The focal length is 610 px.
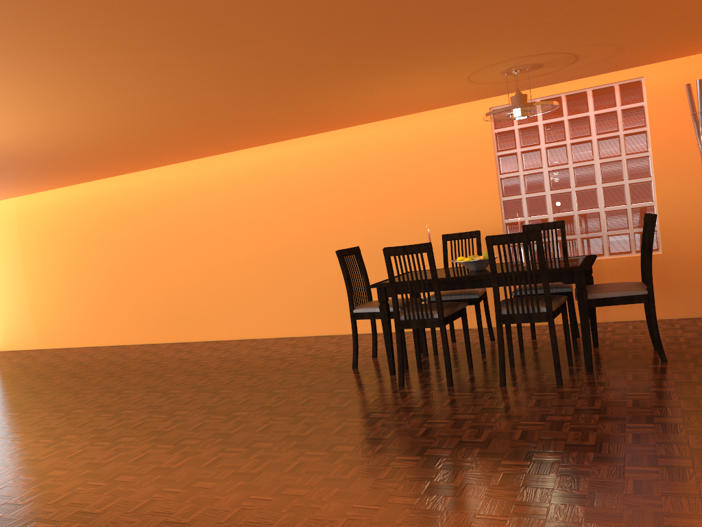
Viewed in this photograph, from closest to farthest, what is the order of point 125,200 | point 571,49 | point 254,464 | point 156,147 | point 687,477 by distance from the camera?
point 687,477, point 254,464, point 571,49, point 156,147, point 125,200

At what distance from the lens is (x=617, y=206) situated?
173 inches

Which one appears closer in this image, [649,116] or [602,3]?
[602,3]

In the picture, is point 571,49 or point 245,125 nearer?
point 571,49

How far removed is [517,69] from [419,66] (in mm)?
719

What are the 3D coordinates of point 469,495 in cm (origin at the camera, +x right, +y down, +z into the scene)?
(39, 77, 203)

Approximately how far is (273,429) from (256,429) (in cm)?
9

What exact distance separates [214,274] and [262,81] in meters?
3.23

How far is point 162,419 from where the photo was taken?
11.3ft

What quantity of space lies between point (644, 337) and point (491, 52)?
2102mm

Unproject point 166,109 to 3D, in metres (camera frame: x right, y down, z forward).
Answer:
(-1.02, -0.85, 3.37)

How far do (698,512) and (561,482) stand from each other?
1.36ft

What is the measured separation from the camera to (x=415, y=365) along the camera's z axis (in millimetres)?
3935

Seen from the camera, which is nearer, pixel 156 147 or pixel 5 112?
pixel 5 112

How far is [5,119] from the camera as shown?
313 centimetres

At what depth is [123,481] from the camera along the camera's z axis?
256 centimetres

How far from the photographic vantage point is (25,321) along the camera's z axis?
720 centimetres

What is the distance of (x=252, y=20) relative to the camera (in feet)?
7.15

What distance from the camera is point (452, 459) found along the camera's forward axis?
92.1 inches

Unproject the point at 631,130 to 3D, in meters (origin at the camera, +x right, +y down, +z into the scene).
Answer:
(1.99, -0.95, 4.31)

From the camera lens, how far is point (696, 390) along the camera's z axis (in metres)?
2.76

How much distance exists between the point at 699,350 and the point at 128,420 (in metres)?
3.27

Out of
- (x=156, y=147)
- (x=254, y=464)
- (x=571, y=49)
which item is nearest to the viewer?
(x=254, y=464)
